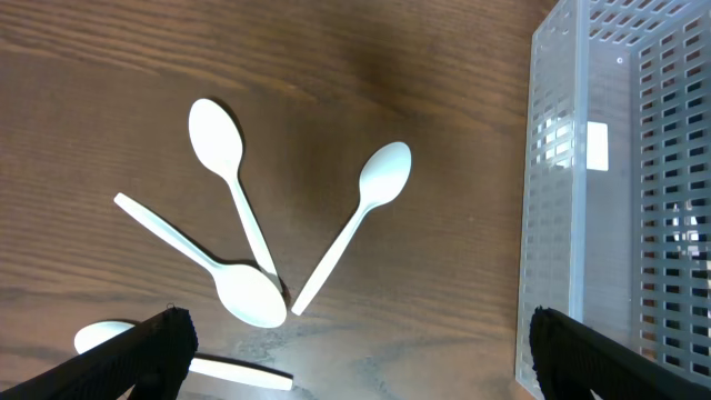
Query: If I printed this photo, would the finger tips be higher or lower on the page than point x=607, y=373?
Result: In the photo, the finger tips appear higher than point x=607, y=373.
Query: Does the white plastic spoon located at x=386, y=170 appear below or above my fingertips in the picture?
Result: In the picture, the white plastic spoon located at x=386, y=170 is above the fingertips.
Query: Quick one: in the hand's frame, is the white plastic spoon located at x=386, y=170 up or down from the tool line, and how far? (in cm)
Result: Move the gripper 4.1 centimeters down.
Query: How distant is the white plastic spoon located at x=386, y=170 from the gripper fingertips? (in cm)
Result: I'd put it at 22.4 centimeters.
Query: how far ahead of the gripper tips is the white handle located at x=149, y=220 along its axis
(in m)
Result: 0.181 meters from the fingertips.
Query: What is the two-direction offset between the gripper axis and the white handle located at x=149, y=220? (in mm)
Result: You'd move 168 millimeters left and 69 millimeters down.
